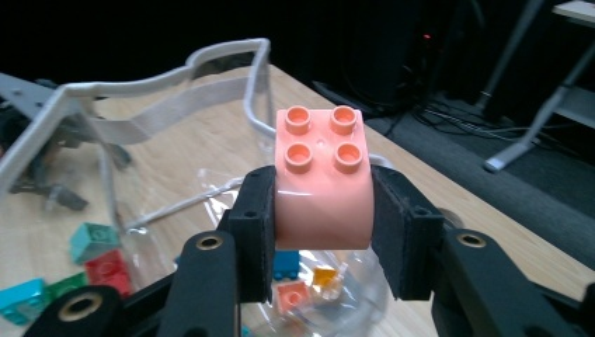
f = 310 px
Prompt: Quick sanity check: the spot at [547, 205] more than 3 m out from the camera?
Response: no

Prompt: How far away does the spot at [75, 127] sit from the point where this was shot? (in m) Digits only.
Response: 0.216

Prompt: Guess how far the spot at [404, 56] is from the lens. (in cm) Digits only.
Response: 163.1

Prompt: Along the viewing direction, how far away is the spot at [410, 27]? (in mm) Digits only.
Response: 1525

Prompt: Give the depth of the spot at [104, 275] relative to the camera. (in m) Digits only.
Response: 0.292

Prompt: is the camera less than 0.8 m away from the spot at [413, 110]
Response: no

